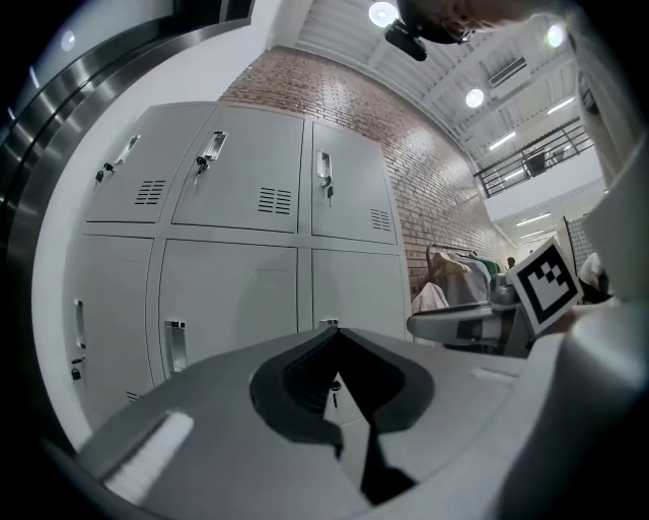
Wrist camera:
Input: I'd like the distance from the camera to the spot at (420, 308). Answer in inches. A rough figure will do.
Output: 25 in
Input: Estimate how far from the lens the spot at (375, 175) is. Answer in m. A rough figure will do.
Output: 0.46 m
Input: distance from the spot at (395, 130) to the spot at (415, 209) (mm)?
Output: 1100 mm
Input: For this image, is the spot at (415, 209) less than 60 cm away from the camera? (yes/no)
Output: no
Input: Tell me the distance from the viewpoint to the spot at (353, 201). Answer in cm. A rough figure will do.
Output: 39 cm
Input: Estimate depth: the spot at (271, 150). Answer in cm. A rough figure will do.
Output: 33 cm
